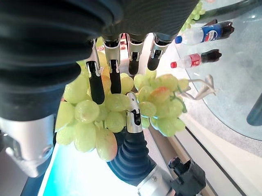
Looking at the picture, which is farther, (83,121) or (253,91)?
(253,91)

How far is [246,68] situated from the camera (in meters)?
0.494

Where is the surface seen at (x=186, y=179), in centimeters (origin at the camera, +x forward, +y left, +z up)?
(14.7, -7.0, -8.5)

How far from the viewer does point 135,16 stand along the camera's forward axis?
69 mm

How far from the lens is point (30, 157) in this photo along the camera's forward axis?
0.202 feet

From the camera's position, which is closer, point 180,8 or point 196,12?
point 180,8

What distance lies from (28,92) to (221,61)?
74.7 centimetres

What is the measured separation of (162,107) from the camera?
0.174m

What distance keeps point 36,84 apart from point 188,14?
0.093 meters

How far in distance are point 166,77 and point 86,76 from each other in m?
0.115

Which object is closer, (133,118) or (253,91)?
(133,118)

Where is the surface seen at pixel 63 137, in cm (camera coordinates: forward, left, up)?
(13.5, 6.5, -3.5)

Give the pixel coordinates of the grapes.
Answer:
[123, 108]

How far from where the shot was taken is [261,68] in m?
0.446

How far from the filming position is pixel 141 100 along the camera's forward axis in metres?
0.176

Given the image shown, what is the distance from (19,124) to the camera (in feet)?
0.172

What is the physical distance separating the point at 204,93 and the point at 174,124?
63.3cm

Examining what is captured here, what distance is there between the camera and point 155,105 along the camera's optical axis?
172 mm
